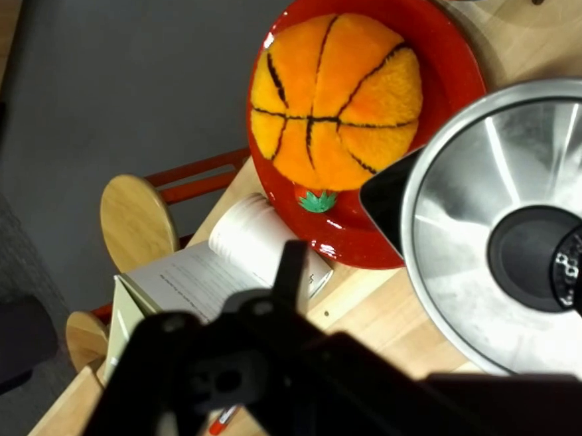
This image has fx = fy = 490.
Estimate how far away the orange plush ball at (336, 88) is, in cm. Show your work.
Real size ≈ 13.4 cm
Edge pixels: (336, 14), (336, 190)
Size in the image = 190 − 14 = 176 px
Depth = focal length × real size ÷ size in the image = 490 × 13.4 ÷ 176 = 37.3 cm
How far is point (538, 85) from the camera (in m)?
0.167
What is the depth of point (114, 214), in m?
1.392
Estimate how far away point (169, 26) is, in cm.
212.6
